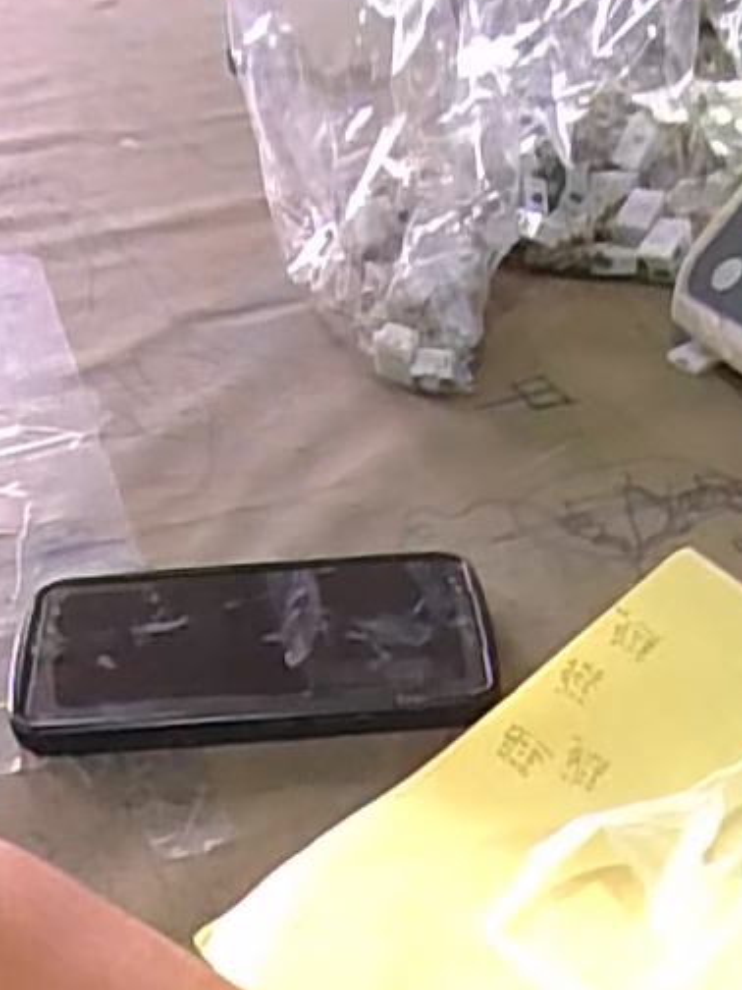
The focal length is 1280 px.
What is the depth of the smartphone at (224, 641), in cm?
46.3
